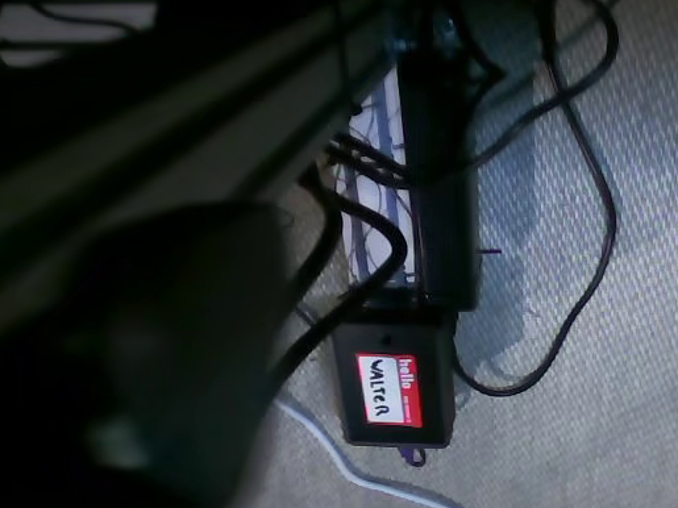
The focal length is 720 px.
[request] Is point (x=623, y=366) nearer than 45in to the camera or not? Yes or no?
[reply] Yes.
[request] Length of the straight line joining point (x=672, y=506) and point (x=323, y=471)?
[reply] Roughly 13.3in.
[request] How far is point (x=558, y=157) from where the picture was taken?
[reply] Roughly 21.1in.
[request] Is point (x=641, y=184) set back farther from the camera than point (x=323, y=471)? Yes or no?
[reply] No.
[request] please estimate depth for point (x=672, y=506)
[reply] Roughly 24.9in.
